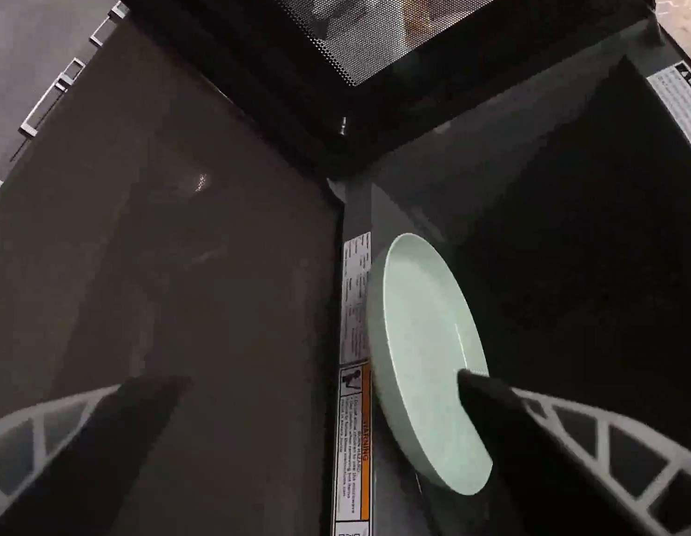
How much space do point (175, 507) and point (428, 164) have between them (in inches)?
12.82

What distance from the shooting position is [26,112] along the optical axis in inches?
41.46

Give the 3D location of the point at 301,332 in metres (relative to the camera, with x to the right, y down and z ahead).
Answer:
(-0.032, 0.047, 0.331)

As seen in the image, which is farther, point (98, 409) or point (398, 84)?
point (398, 84)

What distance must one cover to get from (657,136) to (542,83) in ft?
0.305

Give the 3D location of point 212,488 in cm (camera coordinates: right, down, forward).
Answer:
(-6.9, 11.6, 22.9)

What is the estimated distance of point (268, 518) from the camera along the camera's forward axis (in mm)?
249

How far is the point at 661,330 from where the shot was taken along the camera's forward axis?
478 mm

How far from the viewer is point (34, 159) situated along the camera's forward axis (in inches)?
8.11

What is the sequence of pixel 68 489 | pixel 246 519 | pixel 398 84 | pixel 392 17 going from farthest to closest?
pixel 398 84 → pixel 392 17 → pixel 246 519 → pixel 68 489

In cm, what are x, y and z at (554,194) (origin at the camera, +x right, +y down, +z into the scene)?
(20.2, -7.0, 43.2)

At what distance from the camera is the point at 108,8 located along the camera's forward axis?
1.412 m

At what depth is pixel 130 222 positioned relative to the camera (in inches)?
9.55

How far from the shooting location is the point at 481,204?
1.463ft

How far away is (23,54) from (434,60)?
1300mm

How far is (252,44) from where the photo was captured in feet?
1.043

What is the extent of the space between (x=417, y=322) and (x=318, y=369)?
8.5cm

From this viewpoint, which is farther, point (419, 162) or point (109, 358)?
point (419, 162)

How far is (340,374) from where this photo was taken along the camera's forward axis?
32.6 centimetres

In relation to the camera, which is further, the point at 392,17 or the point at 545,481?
the point at 392,17

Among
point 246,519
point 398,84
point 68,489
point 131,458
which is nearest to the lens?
point 68,489

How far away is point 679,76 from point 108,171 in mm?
361

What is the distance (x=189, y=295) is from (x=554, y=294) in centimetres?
47.1
